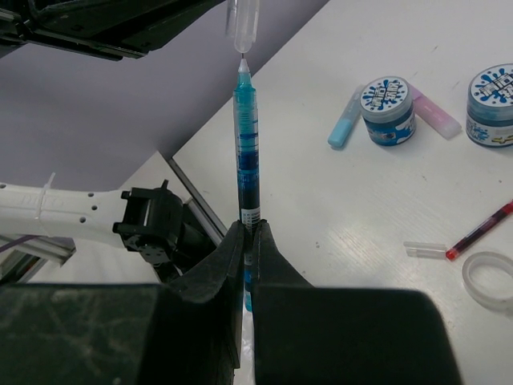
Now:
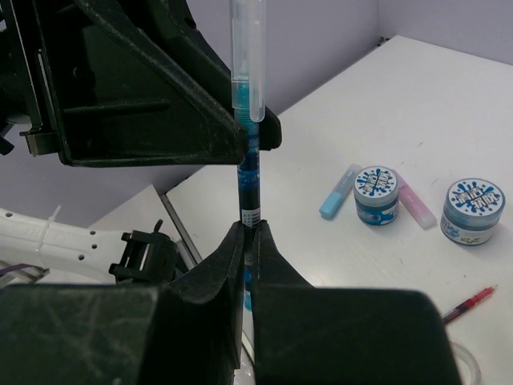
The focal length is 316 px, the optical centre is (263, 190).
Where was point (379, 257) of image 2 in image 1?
[399, 177]
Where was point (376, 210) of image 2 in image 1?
[389, 127]
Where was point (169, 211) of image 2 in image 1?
[178, 174]
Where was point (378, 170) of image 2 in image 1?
[386, 81]
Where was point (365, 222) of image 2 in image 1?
[379, 144]
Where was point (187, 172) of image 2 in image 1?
[191, 132]
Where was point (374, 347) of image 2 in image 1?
on the gripper
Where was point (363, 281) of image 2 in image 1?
[383, 206]
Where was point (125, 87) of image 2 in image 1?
out of view
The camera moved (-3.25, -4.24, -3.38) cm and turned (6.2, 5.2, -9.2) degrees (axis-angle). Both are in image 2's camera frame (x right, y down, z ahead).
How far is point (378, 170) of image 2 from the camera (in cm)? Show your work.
Match in image 1: (386, 81)
Lens distortion: small
Without the rotation = (386, 81) rotated by (-6.2, -5.2, 9.2) degrees = (363, 138)
Shift in y = 138 − 170 = -32 px
Pixels from centre = 138 − 190 = -52 px
Depth = (focal length × move down − pixels from centre × move ahead) ÷ shift = (316 × (-4.24) − (-52) × (-3.38)) ÷ (-32) = (-1339.84 − 175.76) ÷ (-32) = -1515.6 ÷ (-32) = 47.4 cm
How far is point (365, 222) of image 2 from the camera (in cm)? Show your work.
Match in image 1: (379, 144)
Lens distortion: small
Without the rotation = (379, 144) rotated by (-6.2, -5.2, 9.2) degrees = (350, 195)
Shift in y = 195 − 222 = -27 px
Pixels from centre = 195 − 190 = 5 px
Depth = (focal length × move down − pixels from centre × move ahead) ÷ shift = (316 × (-4.24) − 5 × (-3.38)) ÷ (-27) = (-1339.84 − (-16.9)) ÷ (-27) = -1322.94 ÷ (-27) = 49.0 cm
